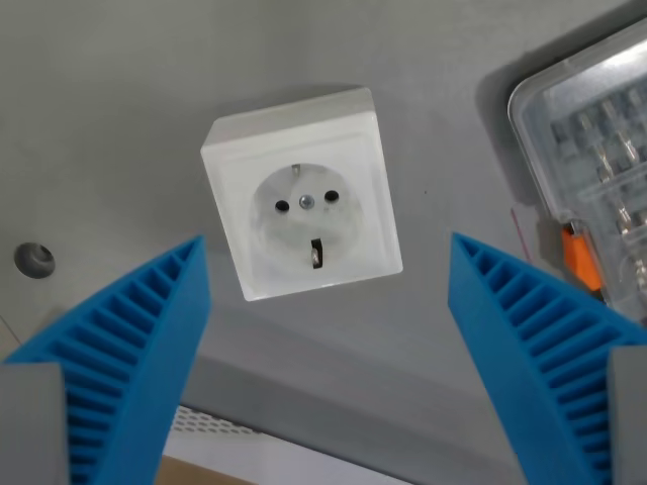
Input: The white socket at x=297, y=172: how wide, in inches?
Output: roughly 2.3 in
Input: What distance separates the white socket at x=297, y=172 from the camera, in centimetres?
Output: The depth is 22.1 cm.
